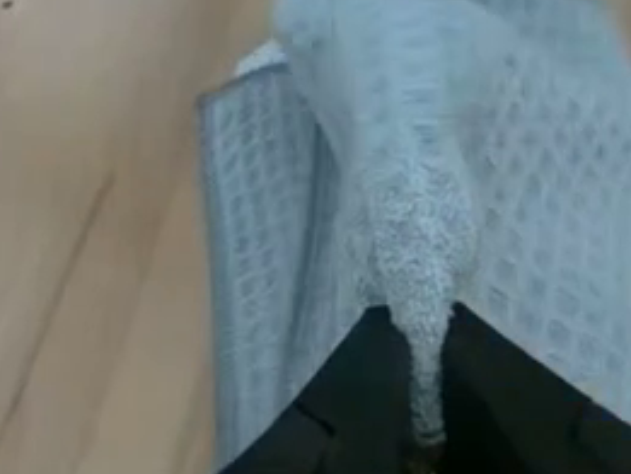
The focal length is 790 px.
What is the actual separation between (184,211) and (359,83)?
108mm

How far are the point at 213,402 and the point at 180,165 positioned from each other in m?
0.085

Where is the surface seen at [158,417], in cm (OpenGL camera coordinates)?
(-4.0, -4.6, -20.3)

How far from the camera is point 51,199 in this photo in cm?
25.5

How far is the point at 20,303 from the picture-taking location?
0.234 m

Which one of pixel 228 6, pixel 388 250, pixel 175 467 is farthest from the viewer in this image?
pixel 228 6

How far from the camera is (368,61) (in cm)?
14.8

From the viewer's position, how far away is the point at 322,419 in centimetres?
7.1

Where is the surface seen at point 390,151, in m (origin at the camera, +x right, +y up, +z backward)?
(0.012, 0.014, -0.128)

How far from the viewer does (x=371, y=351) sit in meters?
0.089

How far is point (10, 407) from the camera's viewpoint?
0.701ft

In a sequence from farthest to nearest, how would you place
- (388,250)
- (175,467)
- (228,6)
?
(228,6) → (175,467) → (388,250)

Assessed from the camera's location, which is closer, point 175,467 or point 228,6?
point 175,467

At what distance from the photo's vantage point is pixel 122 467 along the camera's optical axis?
0.648ft

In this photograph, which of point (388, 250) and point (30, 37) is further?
point (30, 37)

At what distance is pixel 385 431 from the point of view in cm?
7.0

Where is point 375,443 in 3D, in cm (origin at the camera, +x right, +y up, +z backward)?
(0.5, -1.8, -6.8)

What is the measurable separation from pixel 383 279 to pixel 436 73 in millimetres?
51

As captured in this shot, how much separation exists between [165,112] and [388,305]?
0.600ft

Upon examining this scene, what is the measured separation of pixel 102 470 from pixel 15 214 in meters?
0.097

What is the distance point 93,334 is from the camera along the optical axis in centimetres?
22.2

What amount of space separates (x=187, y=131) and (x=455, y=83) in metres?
0.135
